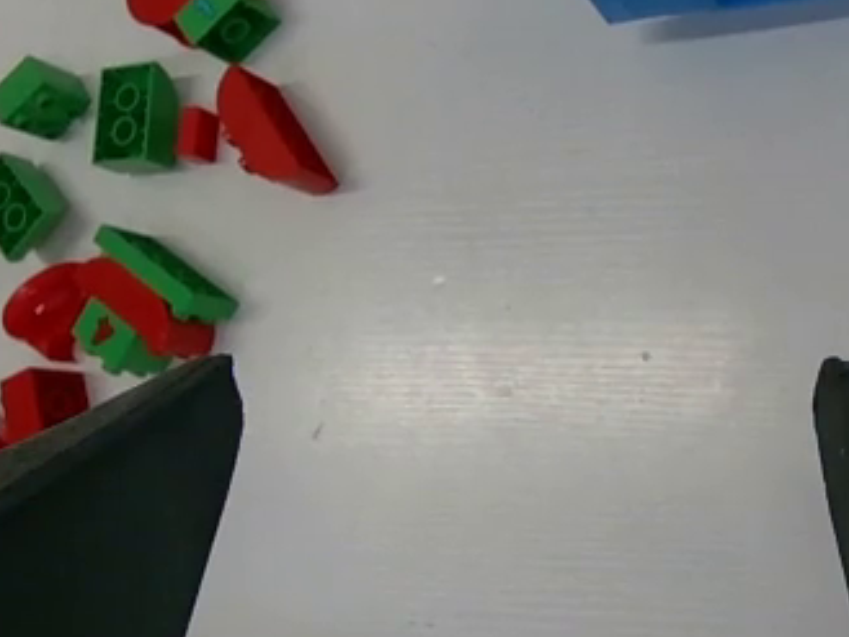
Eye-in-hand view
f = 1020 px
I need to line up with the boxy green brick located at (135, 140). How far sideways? Left 193 millimetres.
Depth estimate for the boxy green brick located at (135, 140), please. Approximately 465 millimetres.
